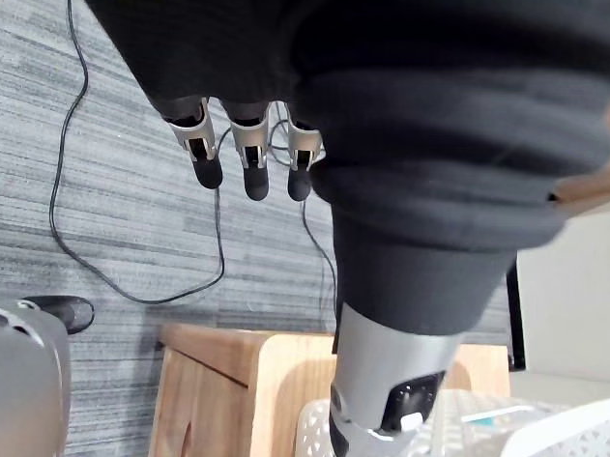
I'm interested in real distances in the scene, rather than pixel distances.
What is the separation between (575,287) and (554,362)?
1.124ft

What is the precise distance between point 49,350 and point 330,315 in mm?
608

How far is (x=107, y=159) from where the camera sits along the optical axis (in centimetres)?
56.5

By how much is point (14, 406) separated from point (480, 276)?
226 millimetres

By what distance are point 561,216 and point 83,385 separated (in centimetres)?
65.1

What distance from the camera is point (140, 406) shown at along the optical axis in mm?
516

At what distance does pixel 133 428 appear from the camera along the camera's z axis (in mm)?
505

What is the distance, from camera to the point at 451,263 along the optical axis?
58 millimetres

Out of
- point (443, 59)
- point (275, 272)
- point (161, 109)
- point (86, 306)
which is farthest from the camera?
point (275, 272)

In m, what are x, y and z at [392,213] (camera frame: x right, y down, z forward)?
(0.017, -0.003, 0.056)

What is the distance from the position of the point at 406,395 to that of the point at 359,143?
0.058 metres

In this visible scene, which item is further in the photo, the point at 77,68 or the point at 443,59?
the point at 77,68

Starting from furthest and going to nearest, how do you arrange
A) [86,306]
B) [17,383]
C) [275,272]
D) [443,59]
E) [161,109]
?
[275,272] > [86,306] > [17,383] > [161,109] > [443,59]

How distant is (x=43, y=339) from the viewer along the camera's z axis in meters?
0.203

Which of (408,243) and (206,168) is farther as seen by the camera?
(206,168)

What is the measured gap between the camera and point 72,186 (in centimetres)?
53.2

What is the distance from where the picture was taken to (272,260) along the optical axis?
0.688 meters

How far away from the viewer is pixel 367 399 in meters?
0.071

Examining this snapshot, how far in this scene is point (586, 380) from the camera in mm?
1097

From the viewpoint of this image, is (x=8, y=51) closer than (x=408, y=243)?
No

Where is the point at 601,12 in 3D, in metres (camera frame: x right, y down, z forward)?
(0.035, -0.026, 0.033)

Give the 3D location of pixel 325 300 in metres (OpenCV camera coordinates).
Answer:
(0.053, 0.187, 0.746)

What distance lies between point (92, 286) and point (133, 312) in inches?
3.19
